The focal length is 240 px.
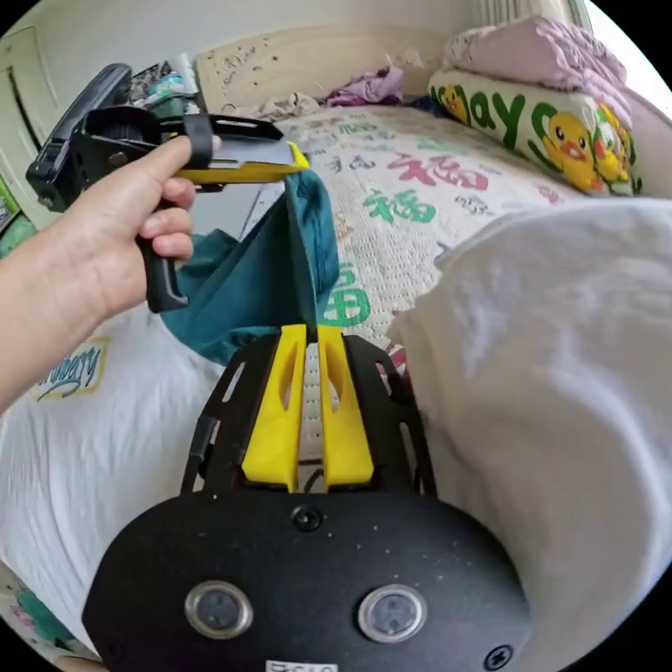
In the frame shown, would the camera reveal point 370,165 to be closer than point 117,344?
No

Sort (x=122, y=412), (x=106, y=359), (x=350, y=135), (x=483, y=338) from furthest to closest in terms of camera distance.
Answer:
1. (x=350, y=135)
2. (x=106, y=359)
3. (x=122, y=412)
4. (x=483, y=338)

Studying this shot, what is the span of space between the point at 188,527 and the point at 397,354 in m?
0.228

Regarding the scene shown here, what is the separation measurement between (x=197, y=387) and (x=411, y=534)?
240 mm

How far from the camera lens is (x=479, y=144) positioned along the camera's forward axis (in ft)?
2.241

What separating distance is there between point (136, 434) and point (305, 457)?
0.621ft

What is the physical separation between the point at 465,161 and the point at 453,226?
1.400 ft

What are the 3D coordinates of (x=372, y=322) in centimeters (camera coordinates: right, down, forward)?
(4.1, -1.5, 27.1)

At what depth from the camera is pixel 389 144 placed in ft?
2.063

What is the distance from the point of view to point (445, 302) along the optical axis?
88 millimetres

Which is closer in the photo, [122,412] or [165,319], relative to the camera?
[122,412]

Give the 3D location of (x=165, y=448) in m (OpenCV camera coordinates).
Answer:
(-0.168, 0.115, 0.187)

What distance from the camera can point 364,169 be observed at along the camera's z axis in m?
0.502

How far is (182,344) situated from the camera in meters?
0.247

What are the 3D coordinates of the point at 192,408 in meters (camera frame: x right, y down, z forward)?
(-0.143, 0.074, 0.209)

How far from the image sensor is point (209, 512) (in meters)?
0.042

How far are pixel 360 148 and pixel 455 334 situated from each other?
79.0cm

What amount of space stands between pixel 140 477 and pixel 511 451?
0.295 metres

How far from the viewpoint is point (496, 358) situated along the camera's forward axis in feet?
0.218

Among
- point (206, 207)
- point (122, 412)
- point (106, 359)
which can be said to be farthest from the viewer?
point (206, 207)

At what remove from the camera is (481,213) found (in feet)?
1.232

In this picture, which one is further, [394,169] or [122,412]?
[394,169]

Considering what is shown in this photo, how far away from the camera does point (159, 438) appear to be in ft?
0.631
